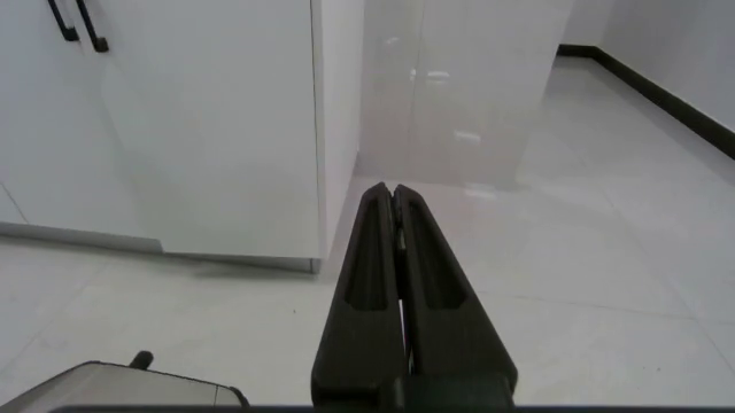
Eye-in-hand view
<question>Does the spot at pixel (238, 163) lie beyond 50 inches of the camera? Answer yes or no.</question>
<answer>no</answer>
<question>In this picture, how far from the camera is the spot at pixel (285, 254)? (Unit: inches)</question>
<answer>about 35.6 inches</answer>
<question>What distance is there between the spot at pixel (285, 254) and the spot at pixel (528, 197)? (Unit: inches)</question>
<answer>about 33.5 inches</answer>
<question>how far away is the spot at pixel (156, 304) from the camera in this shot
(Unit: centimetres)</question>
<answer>about 90.9 centimetres</answer>
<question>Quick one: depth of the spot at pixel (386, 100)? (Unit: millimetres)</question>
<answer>about 1238 millimetres</answer>
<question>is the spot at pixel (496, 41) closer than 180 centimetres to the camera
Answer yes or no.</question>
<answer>yes</answer>
